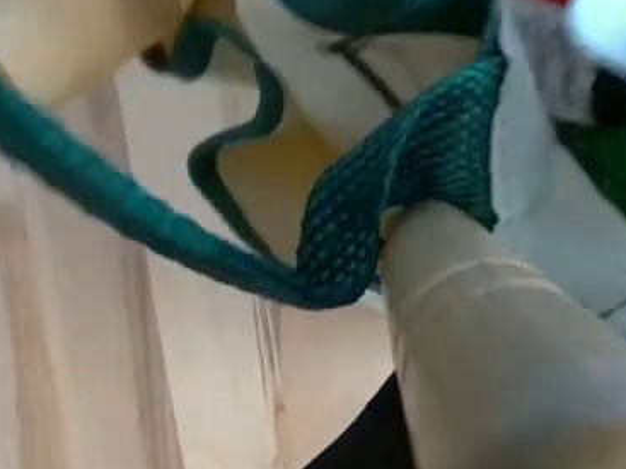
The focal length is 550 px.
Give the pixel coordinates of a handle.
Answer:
(531, 415)

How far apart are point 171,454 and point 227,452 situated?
0.075ft

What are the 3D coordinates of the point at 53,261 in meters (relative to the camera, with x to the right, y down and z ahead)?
(-0.100, 0.011, 0.234)

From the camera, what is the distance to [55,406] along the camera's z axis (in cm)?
23.5

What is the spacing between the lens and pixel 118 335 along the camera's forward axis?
230mm

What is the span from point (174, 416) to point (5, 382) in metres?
0.069

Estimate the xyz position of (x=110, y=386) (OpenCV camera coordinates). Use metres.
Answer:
(-0.080, 0.061, 0.232)

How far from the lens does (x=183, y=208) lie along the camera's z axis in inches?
8.87

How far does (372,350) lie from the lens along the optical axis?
0.216 meters

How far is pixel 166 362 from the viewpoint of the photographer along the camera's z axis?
22.8cm

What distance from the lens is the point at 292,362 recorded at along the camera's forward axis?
220 millimetres

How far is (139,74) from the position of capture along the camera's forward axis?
0.226 meters

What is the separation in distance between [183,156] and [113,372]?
0.091 metres

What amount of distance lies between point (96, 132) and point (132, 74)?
26 millimetres

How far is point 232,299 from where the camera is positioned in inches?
8.78
